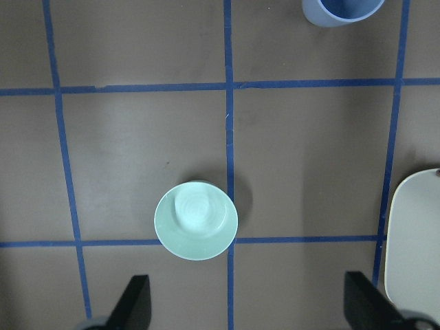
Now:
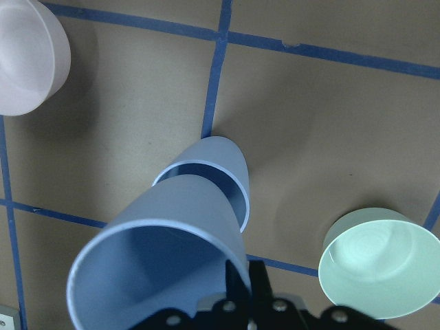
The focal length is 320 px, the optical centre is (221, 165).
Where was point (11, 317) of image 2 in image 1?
out of view
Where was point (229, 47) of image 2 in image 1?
[63, 96]
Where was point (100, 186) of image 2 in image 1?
[1, 212]
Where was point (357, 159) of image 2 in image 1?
[168, 151]
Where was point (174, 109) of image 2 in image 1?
[39, 144]
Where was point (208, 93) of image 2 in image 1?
[59, 128]
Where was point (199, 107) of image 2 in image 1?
[55, 139]
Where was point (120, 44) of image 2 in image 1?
out of view
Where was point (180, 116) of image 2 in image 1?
[44, 148]
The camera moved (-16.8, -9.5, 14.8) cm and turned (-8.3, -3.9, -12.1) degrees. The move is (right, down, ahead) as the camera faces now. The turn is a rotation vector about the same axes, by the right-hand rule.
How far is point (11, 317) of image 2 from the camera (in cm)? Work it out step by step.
Same point in image 1: out of view, so can't triangulate
Depth ≈ 47.0 cm
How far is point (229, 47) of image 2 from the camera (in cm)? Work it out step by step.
Same point in image 1: (63, 96)
Lens distortion: small
With the camera's turn undone = (63, 96) rotated by (8.3, 3.9, 12.1) degrees = (105, 18)
Shift in x = 105 − 229 = -124 px
Pixels from centre = 105 − 221 = -116 px
Depth = (focal length × move right − pixels from centre × move ahead) / shift = (320 × (-16.8) − (-116) × 14.8) / (-124) = (-5376 − (-1716.8)) / (-124) = -3659.2 / (-124) = 29.5 cm
